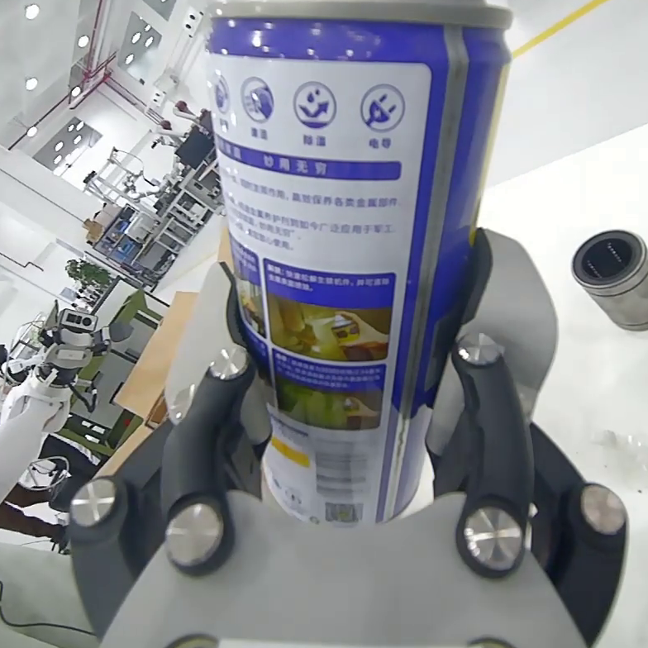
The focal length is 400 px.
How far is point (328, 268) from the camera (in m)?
0.078
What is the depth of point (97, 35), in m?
6.247
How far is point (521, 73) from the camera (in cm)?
201.4
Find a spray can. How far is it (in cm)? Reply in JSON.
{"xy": [358, 54], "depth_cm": 6.1}
